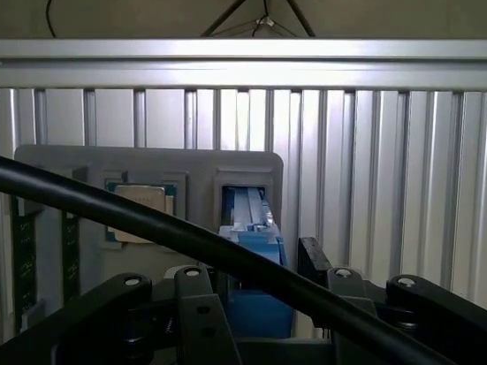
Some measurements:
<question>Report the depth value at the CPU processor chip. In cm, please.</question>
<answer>24.8 cm</answer>
